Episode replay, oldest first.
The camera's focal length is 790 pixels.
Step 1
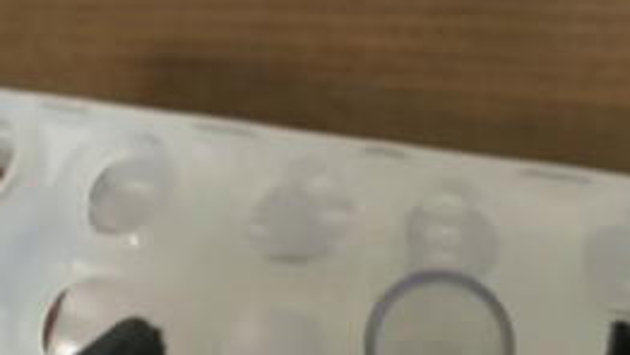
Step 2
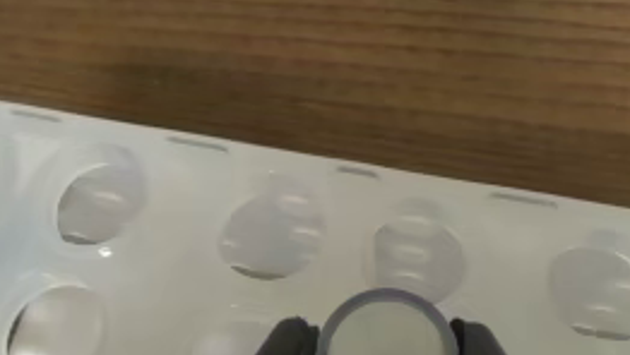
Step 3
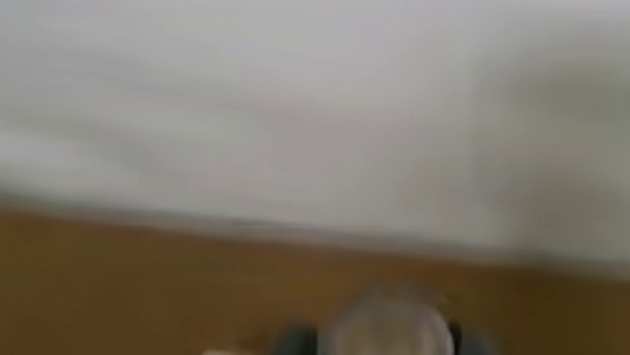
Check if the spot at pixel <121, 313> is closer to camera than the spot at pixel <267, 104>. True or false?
false
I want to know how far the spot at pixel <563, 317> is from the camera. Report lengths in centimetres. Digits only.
49.3
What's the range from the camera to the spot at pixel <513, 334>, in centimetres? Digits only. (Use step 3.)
49.1
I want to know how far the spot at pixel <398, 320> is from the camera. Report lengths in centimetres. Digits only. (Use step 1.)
13.1
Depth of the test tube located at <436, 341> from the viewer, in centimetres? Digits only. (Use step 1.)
12.9
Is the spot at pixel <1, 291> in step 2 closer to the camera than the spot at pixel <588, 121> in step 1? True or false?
true
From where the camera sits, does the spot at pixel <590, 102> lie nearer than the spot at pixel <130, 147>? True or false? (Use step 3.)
true
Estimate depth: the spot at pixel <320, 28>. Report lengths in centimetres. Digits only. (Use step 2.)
26.3
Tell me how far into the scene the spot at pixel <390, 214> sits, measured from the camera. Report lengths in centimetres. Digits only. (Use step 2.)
13.8
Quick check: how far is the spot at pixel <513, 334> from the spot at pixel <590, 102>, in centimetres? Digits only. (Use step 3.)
16.7
